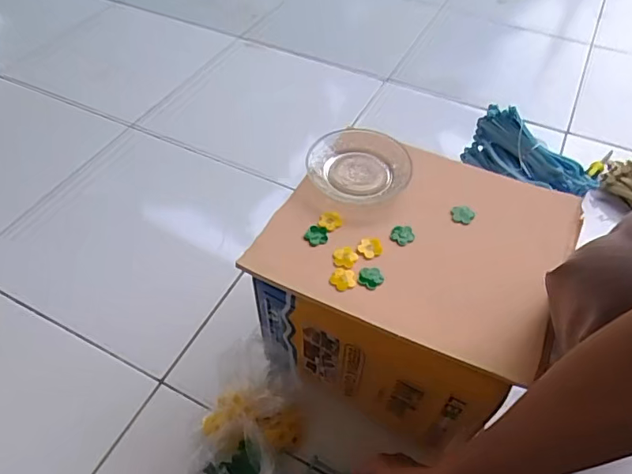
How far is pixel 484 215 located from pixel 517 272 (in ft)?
0.230

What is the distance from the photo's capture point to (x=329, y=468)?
55.1 cm

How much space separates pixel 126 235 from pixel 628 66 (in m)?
1.255

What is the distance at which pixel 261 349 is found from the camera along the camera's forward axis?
0.568m

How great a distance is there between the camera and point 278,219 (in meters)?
0.490

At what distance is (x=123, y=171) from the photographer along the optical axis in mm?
868

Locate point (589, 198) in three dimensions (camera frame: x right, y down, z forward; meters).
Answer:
(0.491, -0.069, 0.853)

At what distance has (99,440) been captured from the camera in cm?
70.9

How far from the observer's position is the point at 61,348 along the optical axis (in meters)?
0.699

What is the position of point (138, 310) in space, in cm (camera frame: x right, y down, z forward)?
(-34.4, 14.2, 92.0)

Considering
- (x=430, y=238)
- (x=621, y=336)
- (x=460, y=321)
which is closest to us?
(x=621, y=336)

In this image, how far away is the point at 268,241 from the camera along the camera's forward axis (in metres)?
0.472

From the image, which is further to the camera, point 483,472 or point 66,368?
point 66,368

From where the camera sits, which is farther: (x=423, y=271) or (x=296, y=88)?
(x=296, y=88)

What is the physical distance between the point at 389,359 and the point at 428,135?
2.507 feet

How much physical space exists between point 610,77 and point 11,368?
1.392 meters

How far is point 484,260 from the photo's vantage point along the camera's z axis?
460 millimetres

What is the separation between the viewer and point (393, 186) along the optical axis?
19.69 inches

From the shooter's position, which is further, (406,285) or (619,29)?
(619,29)

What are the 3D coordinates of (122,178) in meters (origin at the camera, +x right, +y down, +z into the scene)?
(-0.353, -0.108, 0.869)

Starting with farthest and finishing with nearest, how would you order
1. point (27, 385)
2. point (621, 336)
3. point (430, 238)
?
point (27, 385) > point (430, 238) > point (621, 336)

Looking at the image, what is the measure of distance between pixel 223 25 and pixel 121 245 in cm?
112.9

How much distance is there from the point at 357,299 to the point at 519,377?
14.7cm
